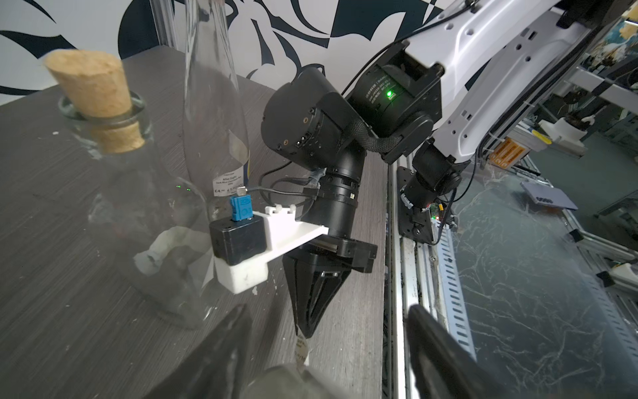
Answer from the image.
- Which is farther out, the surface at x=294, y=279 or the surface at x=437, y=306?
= surface at x=437, y=306
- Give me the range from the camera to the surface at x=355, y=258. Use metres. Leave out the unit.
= 0.201
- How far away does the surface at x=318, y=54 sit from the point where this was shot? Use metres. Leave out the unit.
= 0.633
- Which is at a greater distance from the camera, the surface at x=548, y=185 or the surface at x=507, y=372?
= surface at x=548, y=185
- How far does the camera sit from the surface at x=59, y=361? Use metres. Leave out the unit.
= 0.218
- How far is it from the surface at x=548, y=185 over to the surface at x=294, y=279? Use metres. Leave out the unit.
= 0.942
